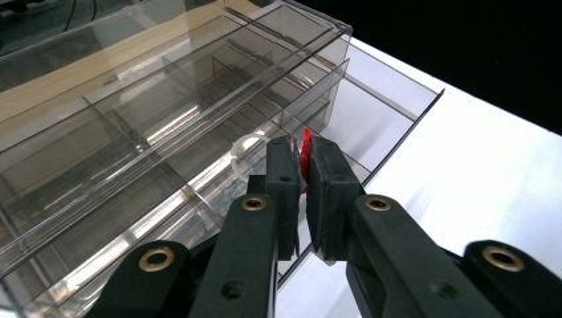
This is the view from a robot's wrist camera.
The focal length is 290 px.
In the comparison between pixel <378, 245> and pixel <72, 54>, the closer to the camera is pixel <378, 245>.
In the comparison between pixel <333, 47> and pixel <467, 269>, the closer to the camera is pixel <467, 269>.
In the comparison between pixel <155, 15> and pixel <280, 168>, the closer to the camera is pixel <280, 168>.
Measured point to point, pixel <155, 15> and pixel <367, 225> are 21.9 centimetres apart.
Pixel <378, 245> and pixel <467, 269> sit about 1.9 centimetres from each other.
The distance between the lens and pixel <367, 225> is 6.7 centimetres.
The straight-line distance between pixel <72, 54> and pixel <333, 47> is 17.1 centimetres.
